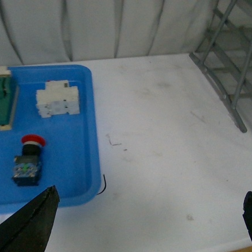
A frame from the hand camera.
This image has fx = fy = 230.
Q1. The button at <29, 162> closer than 0.57 meters to the fingertips?
A1. yes

